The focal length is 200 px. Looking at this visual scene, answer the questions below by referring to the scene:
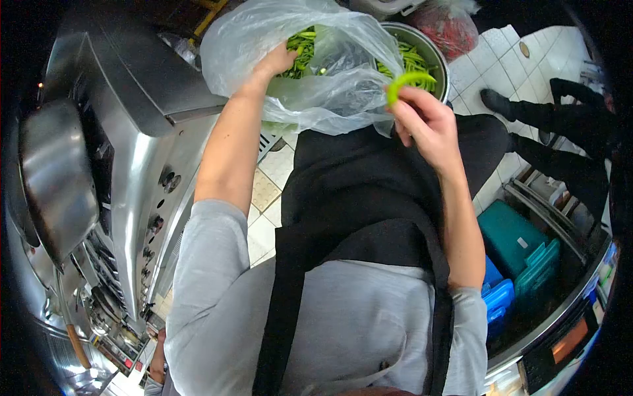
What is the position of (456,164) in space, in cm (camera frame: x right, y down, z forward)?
(18.7, -4.3, 22.7)

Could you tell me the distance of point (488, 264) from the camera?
650mm

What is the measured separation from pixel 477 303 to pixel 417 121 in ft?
0.948

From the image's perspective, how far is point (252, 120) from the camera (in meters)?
0.281

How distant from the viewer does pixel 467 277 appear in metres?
0.250

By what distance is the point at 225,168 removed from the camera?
240 millimetres

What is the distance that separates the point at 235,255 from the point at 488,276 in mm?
956

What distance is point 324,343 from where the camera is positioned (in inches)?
5.61

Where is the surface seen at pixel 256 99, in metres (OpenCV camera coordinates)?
(-0.100, -0.159, 0.292)

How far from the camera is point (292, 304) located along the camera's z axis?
149 millimetres

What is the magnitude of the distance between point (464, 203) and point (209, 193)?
1.158ft

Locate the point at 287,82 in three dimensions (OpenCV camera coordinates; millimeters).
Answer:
(-65, -245, 382)

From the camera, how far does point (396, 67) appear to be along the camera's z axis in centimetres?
27.4

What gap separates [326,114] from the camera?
302mm

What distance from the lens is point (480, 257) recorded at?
0.245 metres
